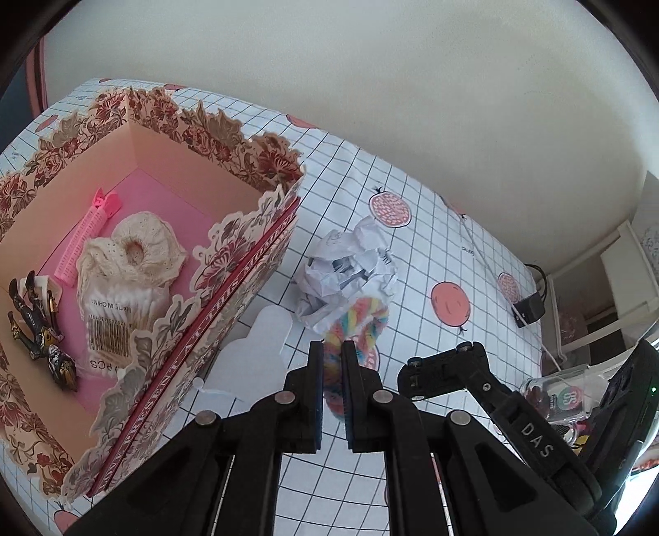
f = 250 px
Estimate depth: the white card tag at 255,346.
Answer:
7.0 inches
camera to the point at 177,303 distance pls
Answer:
3.5 inches
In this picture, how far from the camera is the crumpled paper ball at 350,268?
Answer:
7.4 inches
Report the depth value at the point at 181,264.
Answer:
7.4 inches
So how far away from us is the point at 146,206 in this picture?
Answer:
8.1 inches
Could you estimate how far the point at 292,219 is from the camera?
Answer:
6.8 inches
